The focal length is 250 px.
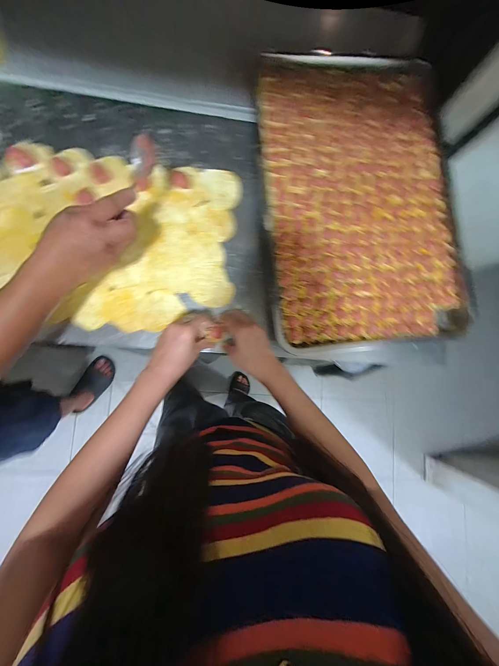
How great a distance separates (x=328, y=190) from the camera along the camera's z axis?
1.617 feet

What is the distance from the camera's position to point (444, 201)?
50.3 centimetres

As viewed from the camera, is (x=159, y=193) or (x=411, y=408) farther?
(x=411, y=408)

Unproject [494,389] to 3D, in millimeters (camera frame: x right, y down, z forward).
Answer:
(1310, 302, 1350)

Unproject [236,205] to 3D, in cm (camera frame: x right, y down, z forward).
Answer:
(-2.5, -25.5, 50.4)

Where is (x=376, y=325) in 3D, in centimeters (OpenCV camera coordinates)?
(23.5, -1.4, 47.0)

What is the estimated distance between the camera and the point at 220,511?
7.18 inches

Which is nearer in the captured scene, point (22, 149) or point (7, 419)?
point (22, 149)

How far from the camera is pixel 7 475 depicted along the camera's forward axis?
1172mm

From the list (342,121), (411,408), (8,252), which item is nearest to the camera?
(8,252)

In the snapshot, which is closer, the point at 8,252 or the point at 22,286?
the point at 22,286

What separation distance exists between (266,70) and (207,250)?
36.6 centimetres

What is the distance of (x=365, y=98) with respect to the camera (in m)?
0.52

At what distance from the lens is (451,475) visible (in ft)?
3.98

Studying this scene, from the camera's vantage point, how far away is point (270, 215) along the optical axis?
18.73 inches

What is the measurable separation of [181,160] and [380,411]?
135.9 centimetres

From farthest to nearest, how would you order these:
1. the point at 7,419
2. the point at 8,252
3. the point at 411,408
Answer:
the point at 411,408, the point at 7,419, the point at 8,252

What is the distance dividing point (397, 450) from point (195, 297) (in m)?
1.35

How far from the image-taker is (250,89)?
49.6 cm

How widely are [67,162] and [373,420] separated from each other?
1.51 meters

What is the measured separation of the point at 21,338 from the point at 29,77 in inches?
19.44

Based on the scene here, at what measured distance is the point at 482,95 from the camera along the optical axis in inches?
17.48

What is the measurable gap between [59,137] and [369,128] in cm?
59.9
